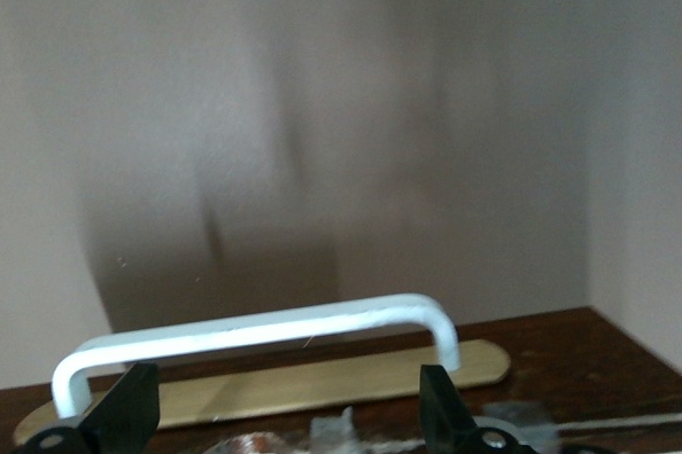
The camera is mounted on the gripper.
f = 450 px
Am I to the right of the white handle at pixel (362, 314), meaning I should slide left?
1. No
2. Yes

1. No

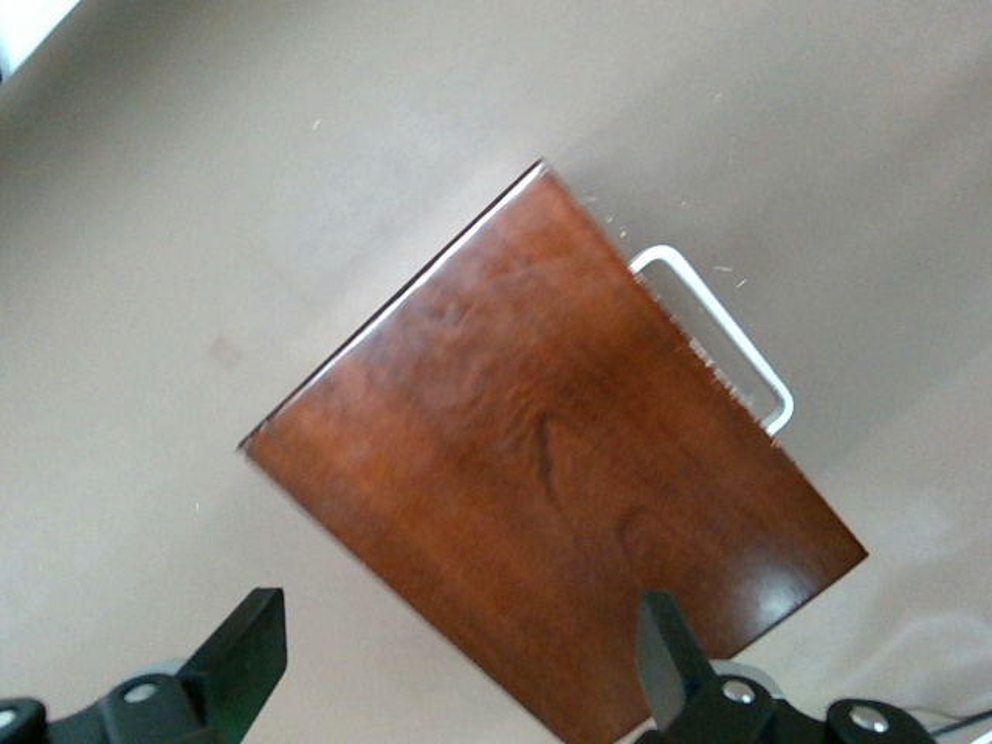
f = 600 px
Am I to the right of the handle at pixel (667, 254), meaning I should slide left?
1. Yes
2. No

2. No

